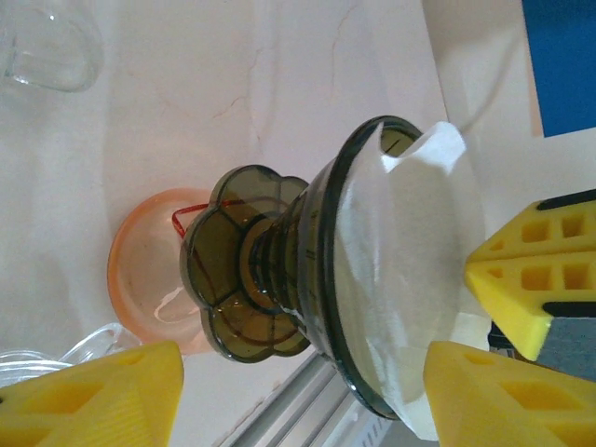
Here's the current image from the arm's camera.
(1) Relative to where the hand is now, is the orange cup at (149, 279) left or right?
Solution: left
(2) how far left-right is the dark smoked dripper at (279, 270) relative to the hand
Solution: left by 0.009 m
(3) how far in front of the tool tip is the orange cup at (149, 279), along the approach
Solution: about 0.117 m
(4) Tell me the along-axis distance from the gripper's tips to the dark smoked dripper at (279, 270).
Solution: about 0.047 m
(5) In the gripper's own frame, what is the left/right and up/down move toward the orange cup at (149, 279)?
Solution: left by 0.094 m and down by 0.057 m
